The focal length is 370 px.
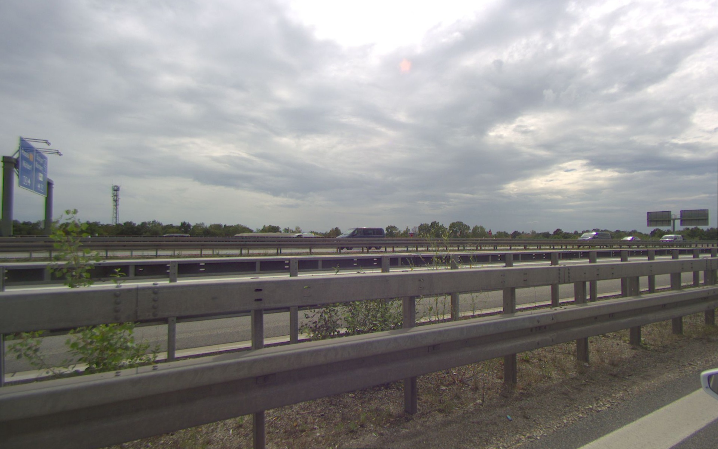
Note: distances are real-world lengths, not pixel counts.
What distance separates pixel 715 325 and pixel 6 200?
4172cm

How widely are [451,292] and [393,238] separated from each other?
24615mm

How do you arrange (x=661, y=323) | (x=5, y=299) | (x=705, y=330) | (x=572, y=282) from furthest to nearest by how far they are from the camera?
(x=5, y=299)
(x=661, y=323)
(x=705, y=330)
(x=572, y=282)

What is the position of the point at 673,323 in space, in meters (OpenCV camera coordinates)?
(4.90, 1.45, 5.79)

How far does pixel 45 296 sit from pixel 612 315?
9.41m

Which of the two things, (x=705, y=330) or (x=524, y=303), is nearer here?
(x=705, y=330)

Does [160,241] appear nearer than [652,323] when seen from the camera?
No

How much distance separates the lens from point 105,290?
7904 mm

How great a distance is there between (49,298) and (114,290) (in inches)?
42.6

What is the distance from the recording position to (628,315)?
14.1ft

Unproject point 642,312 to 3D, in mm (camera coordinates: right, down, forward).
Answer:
(3460, 1015, 4539)

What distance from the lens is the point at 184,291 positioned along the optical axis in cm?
805

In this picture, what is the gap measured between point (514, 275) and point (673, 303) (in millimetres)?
3027

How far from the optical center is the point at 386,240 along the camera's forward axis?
24.4 m

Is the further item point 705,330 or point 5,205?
point 5,205

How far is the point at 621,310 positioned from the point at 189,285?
8480 mm

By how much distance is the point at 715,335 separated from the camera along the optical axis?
541 centimetres

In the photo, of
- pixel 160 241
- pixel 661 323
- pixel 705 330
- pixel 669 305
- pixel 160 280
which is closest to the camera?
pixel 160 280

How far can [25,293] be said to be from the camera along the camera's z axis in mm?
7353

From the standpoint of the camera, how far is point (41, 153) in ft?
124

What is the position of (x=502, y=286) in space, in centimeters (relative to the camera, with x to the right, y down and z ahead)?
(145, 58, 380)

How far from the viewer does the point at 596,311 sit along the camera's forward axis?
4.13m

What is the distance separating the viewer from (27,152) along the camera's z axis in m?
33.3
